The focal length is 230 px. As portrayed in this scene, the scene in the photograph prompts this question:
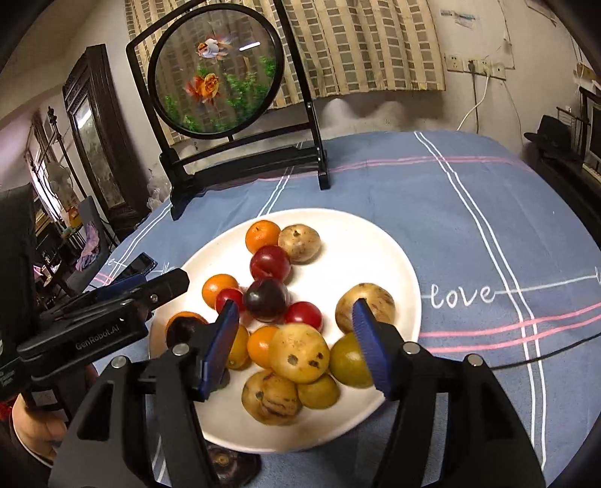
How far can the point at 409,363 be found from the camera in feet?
0.22

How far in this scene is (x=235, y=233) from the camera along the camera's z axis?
286 mm

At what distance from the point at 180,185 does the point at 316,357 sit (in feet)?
1.68

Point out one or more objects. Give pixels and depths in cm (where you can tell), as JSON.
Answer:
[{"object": "dark fruit", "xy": [229, 466]}, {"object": "dark plum", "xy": [267, 300], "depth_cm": 16.6}, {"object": "plate", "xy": [368, 244], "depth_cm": 22.1}]

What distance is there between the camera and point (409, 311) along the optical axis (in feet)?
0.49

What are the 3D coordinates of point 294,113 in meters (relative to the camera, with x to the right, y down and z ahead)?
(-0.014, -0.577, 0.902)

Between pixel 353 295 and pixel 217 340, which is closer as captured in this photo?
pixel 217 340

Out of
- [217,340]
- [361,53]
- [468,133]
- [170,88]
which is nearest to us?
[217,340]

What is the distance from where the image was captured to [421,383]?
56 millimetres

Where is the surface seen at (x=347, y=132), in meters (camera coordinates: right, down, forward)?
(0.229, -0.516, 0.956)

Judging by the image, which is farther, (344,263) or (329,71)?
(329,71)

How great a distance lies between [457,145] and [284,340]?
1.602 ft

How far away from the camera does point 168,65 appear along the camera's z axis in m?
0.31

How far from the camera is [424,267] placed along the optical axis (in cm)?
20.3

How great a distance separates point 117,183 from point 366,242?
64.61 inches

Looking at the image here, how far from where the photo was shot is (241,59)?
1.016 feet

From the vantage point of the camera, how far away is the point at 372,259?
21.2cm

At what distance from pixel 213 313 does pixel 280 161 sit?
1.055ft
